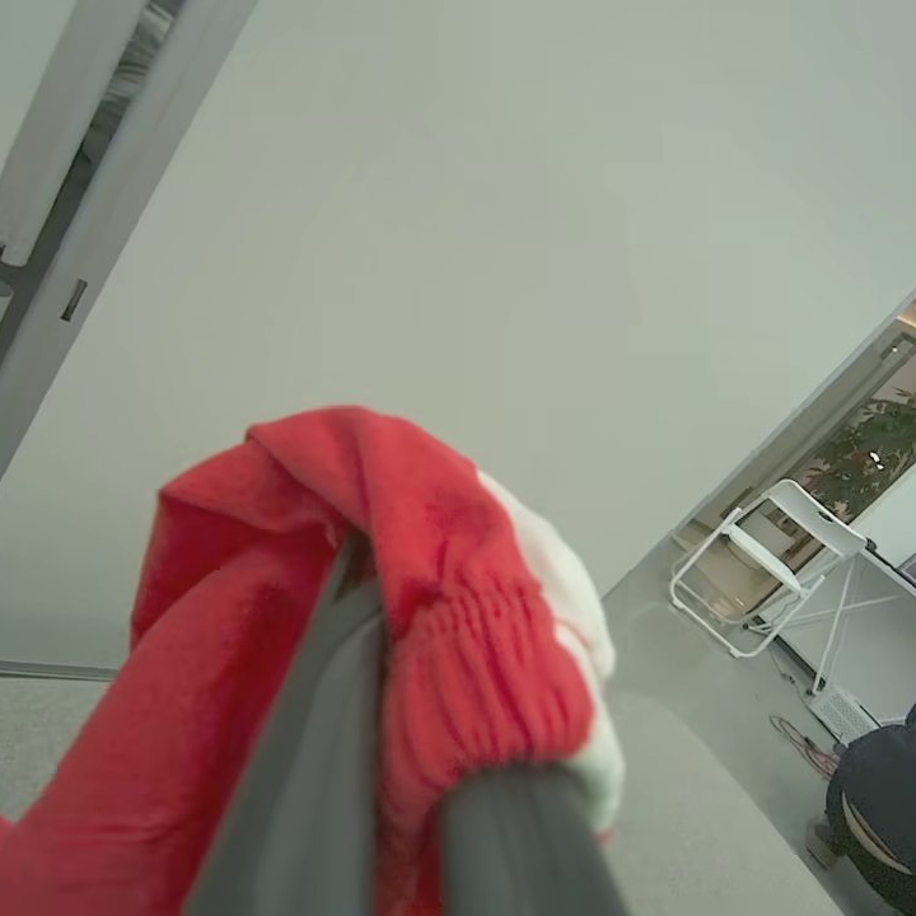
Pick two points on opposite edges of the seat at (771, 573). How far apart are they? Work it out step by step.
Physical size ≈ 56.2 cm
Edge pixels: (722, 526), (802, 604)
Size in pixels = sqrt((802 - 722)^2 + (604 - 526)^2) = 112 px
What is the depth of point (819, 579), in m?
2.999
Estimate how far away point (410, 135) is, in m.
0.475
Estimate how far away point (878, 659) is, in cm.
301.8
